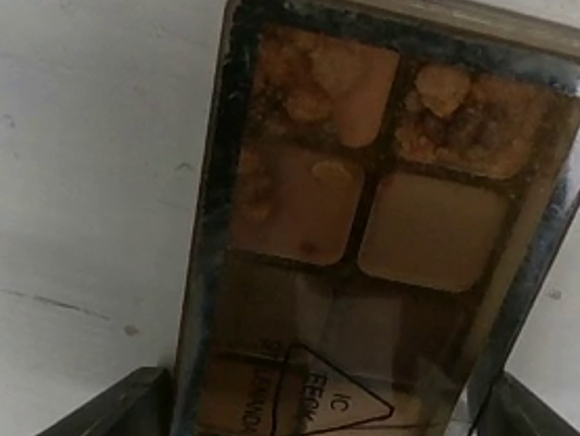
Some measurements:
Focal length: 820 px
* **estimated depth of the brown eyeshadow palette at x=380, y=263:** 119 mm
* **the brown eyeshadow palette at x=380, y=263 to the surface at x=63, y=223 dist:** 51 mm
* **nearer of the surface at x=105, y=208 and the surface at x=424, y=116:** the surface at x=424, y=116
